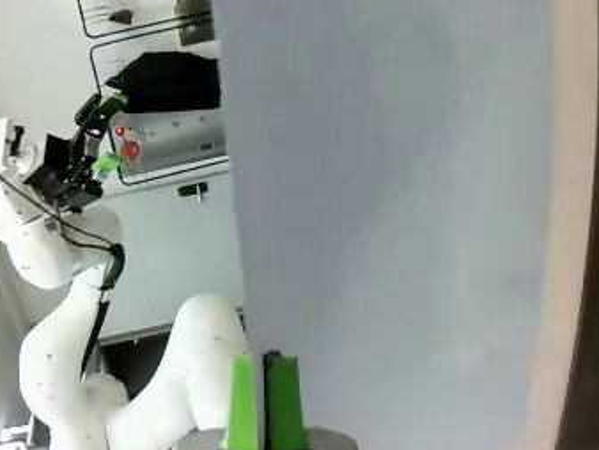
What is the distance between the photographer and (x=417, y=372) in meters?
0.187

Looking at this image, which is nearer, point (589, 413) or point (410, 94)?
point (410, 94)

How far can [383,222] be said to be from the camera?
0.162m

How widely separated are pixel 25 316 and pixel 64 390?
4.127m

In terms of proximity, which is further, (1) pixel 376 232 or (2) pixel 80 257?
(2) pixel 80 257

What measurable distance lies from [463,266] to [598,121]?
3.71 inches

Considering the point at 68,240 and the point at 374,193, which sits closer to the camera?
the point at 374,193

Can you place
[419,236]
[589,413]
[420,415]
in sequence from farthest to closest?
[589,413] > [420,415] > [419,236]

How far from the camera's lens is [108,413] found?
1.107m

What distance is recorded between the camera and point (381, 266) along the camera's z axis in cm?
16.6

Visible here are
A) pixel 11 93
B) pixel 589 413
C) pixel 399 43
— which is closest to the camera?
pixel 399 43

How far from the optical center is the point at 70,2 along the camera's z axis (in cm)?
380.0

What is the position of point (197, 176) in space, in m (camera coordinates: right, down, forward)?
(-0.736, -0.351, 4.583)

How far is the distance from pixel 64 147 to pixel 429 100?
2.418 ft

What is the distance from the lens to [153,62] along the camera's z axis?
13.098 feet

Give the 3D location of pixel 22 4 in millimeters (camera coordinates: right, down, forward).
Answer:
(-1805, -1440, 3739)

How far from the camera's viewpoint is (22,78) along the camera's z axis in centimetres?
397.4

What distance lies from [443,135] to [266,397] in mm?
84

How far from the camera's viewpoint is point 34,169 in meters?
0.793

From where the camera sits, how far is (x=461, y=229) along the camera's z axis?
0.179 metres

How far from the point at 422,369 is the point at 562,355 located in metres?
0.196

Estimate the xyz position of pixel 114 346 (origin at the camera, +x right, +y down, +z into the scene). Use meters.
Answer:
(-1.535, 1.024, 5.130)

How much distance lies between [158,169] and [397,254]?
4.497 metres
